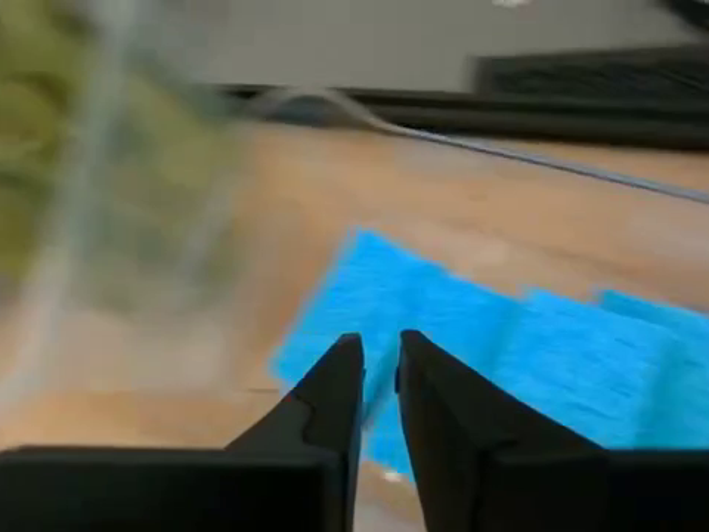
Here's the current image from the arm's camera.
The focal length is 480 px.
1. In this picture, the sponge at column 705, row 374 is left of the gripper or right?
Right.
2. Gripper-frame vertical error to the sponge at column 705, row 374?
Down 5.4 centimetres.
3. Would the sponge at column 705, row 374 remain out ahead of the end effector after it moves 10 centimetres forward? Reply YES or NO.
NO.
